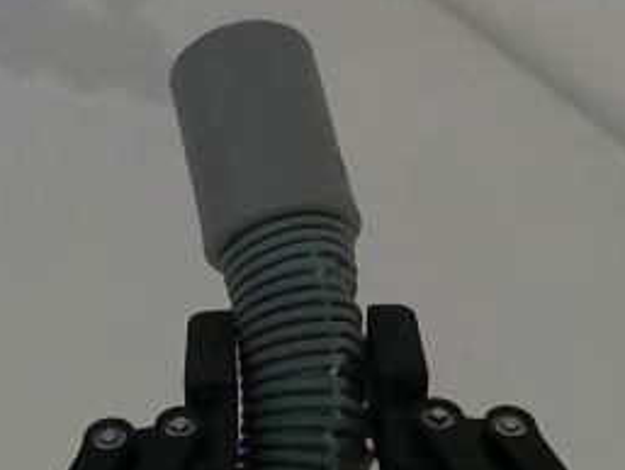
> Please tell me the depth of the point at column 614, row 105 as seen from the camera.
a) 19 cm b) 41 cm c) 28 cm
b)
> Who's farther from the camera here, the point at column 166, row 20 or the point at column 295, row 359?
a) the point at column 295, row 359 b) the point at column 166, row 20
b)
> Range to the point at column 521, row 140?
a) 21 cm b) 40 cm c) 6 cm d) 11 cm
b)
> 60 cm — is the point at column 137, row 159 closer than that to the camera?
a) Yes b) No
a)
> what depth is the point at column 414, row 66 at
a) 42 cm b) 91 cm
a)
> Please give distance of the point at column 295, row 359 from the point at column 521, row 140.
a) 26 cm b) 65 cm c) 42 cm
a)
